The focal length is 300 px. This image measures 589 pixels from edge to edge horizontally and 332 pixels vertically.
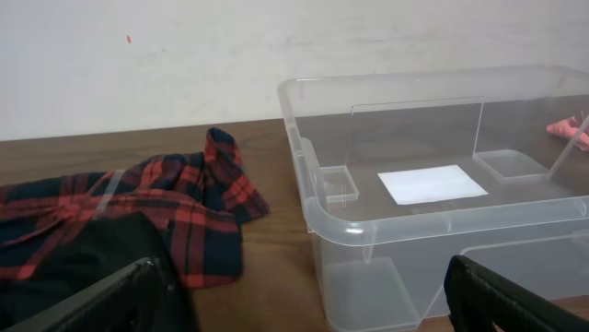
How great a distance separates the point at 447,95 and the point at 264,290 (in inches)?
13.59

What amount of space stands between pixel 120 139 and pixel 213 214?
36.4 cm

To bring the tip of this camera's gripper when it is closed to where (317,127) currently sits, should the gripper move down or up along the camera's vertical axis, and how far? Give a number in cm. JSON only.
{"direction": "up", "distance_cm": 8.7}

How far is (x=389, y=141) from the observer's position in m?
0.433

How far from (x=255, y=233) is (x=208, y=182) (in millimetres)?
90

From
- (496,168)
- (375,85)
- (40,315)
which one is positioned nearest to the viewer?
(40,315)

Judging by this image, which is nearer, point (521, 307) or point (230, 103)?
point (521, 307)

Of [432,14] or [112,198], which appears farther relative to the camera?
[432,14]

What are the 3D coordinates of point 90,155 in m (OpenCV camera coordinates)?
(-0.359, -0.020, 0.515)

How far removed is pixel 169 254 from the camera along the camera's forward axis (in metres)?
0.271

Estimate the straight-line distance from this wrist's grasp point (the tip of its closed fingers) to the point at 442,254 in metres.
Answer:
0.146

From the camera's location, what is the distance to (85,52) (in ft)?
1.725

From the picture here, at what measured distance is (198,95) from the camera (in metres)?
0.587

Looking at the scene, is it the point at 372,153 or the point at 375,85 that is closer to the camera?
the point at 375,85

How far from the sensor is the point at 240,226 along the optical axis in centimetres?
35.7

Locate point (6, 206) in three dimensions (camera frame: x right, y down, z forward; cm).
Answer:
(-32.2, 4.4, 32.9)

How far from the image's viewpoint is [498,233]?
0.192m

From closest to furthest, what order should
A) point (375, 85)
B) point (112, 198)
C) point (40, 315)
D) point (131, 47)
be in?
point (40, 315) → point (112, 198) → point (375, 85) → point (131, 47)

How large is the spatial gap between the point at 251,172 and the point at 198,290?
206 millimetres

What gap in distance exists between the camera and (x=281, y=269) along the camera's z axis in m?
0.303

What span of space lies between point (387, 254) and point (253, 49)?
477 millimetres

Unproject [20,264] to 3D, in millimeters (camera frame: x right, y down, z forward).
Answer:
(-257, 91, 275)

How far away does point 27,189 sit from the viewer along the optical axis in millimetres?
351

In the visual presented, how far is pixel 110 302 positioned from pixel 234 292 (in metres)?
0.224

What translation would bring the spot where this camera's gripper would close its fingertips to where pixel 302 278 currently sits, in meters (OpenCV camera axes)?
(0.006, 0.075, 0.198)

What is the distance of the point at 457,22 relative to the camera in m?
0.575

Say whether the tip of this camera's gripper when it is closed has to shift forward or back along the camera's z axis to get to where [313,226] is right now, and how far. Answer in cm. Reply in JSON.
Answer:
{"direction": "forward", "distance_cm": 7.4}
